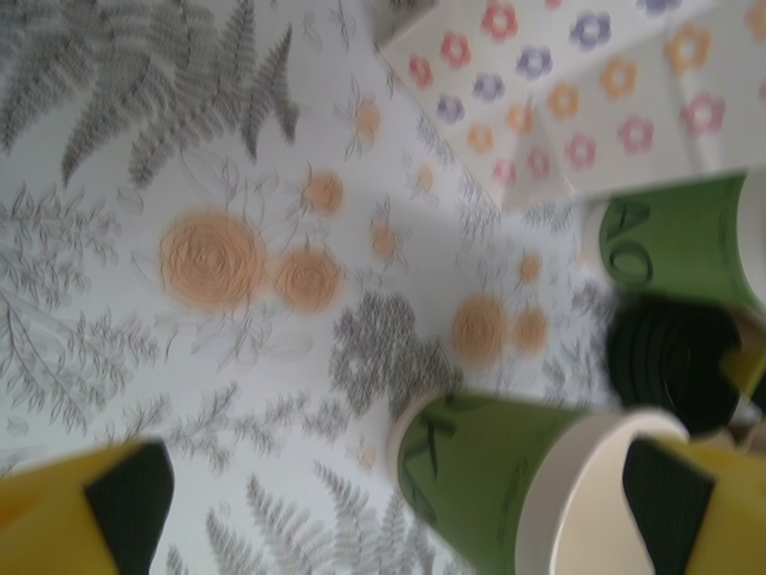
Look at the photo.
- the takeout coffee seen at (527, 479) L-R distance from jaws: right by 43 mm
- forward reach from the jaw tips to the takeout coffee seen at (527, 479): 38 mm
